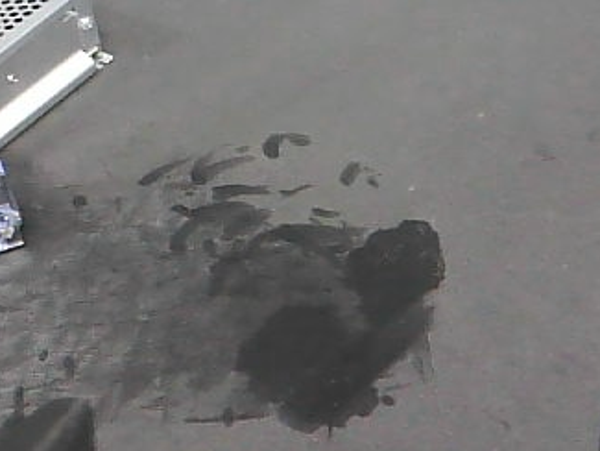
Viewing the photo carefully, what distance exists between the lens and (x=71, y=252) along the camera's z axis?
0.375m

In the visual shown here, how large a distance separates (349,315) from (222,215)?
0.249 feet

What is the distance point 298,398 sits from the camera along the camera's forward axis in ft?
1.053

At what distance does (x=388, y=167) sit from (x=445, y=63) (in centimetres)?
8.4

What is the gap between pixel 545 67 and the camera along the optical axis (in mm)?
450

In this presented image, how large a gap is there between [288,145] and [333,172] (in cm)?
2.8

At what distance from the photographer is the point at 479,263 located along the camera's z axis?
36.1 centimetres

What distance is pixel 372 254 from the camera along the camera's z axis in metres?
0.367

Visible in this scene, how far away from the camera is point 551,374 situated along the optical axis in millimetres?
322

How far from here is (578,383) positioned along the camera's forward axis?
319mm

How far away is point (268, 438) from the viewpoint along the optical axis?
1.017 feet

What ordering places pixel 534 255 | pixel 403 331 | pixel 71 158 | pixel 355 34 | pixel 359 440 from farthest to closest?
pixel 355 34
pixel 71 158
pixel 534 255
pixel 403 331
pixel 359 440

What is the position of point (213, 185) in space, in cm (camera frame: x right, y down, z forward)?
(-3.7, -1.7, 39.9)

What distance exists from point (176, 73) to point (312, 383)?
0.650 feet

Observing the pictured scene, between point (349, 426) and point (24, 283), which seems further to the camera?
point (24, 283)

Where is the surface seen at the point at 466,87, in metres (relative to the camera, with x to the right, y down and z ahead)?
(0.081, -0.067, 0.441)

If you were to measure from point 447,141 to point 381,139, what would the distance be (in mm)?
30

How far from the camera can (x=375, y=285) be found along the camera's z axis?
355 mm

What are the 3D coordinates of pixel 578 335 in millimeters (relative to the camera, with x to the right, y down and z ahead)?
(103, 41, 334)

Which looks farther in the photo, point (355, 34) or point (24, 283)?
point (355, 34)

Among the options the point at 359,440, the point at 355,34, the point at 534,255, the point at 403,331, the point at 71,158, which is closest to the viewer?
the point at 359,440

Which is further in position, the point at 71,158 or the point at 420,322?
the point at 71,158
